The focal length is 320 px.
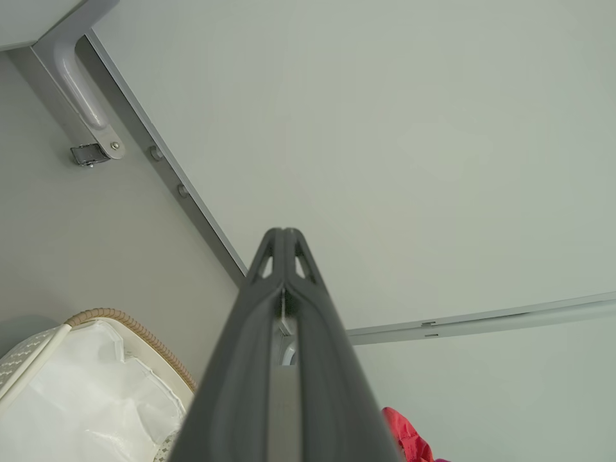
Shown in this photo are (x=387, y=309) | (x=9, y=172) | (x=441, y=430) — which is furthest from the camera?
(x=441, y=430)

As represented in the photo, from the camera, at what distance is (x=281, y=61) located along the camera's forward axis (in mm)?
526

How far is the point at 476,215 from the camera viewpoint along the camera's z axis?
676 millimetres

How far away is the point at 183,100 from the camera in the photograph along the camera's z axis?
1.893 ft

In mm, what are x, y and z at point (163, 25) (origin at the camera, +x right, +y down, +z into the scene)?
(-249, -360, 499)

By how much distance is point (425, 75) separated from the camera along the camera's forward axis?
1.704ft

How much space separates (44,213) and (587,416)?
5.254ft

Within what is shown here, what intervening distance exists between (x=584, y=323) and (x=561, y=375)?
0.24 m

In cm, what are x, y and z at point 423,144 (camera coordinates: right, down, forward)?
(21.3, -16.1, 59.2)

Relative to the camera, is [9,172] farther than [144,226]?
No

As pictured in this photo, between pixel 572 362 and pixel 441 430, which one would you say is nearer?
pixel 572 362

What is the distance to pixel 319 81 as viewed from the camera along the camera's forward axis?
1.774ft

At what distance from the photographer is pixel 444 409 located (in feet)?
3.75

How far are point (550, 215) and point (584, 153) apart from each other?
13.8 centimetres

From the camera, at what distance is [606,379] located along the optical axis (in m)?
0.96

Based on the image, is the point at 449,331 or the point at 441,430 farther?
the point at 441,430

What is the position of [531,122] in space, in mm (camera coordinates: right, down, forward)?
(376, -184, 546)

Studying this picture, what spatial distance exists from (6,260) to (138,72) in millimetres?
398

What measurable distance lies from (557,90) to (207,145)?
2.028ft

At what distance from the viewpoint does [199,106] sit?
583 mm

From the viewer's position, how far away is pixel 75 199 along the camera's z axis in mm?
502

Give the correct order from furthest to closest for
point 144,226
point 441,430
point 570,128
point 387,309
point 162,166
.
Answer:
1. point 441,430
2. point 387,309
3. point 162,166
4. point 144,226
5. point 570,128

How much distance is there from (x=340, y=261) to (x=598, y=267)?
562mm
